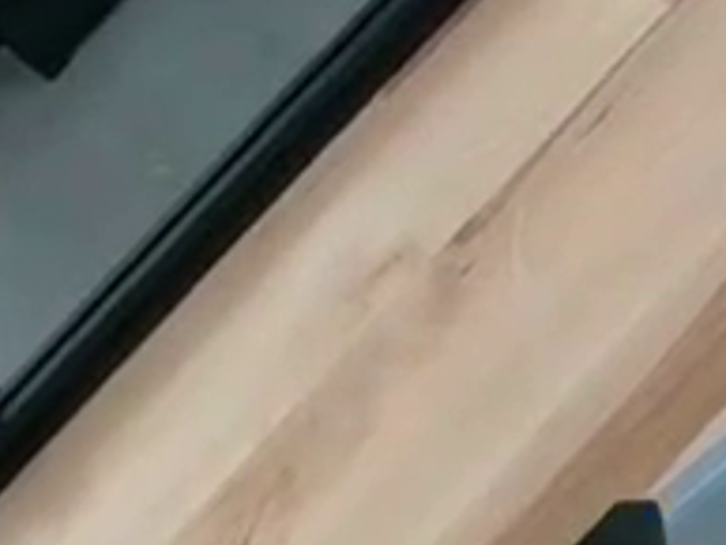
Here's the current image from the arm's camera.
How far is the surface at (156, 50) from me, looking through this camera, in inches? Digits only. 109.0
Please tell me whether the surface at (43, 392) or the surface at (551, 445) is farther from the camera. surface at (43, 392)
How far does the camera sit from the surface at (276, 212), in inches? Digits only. 19.4
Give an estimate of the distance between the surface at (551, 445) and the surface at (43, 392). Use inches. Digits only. 9.0
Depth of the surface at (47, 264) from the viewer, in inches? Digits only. 99.8
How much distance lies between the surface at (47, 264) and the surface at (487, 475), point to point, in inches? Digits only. 89.4
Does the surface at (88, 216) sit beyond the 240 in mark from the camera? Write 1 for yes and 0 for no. 0
